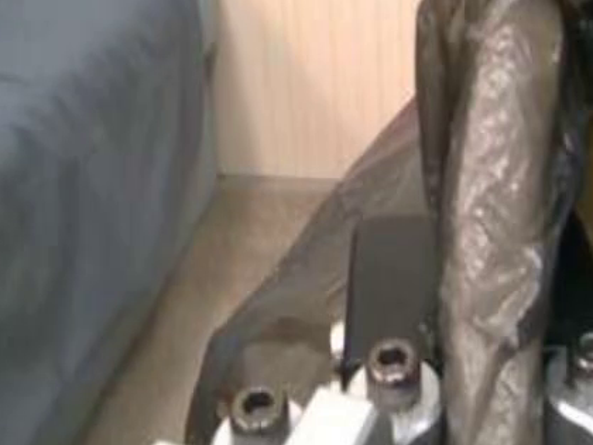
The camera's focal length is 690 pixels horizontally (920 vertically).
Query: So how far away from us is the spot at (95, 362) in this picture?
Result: Approx. 67.7 centimetres.
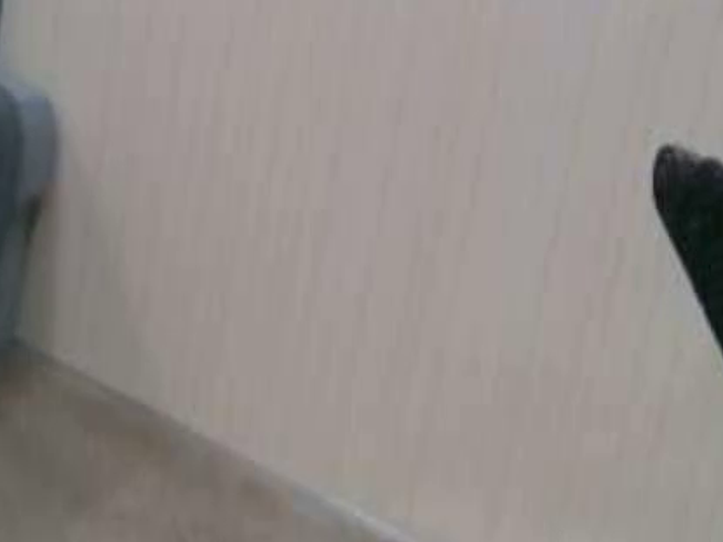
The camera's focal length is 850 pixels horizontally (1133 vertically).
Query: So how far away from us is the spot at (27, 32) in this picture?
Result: Approx. 110.2 centimetres.
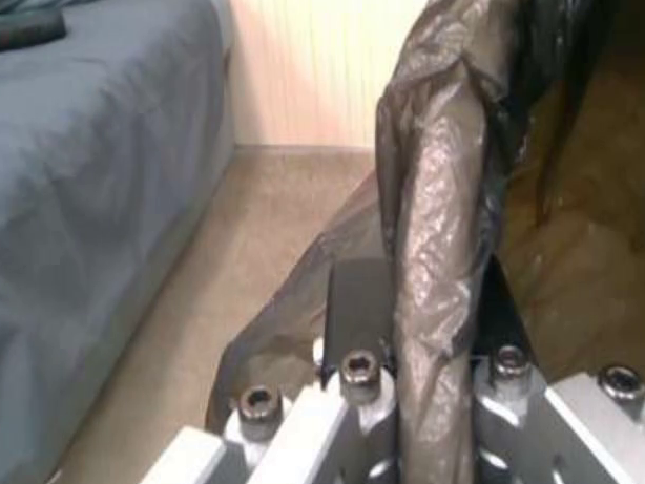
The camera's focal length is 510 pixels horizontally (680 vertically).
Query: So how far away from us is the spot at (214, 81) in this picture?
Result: Approx. 91.6 centimetres.
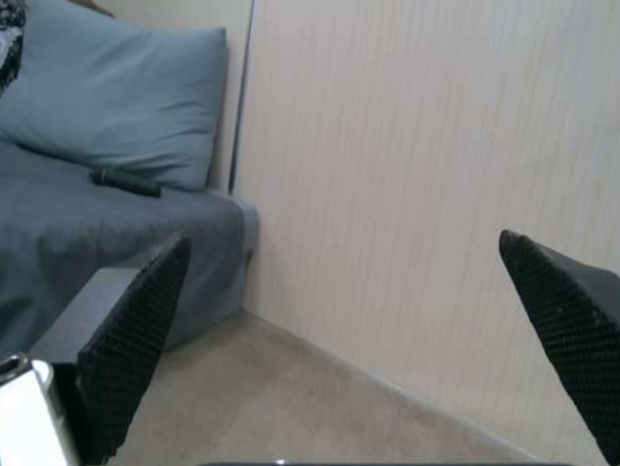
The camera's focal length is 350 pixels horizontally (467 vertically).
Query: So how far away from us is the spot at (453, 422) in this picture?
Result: Approx. 98.3 centimetres.
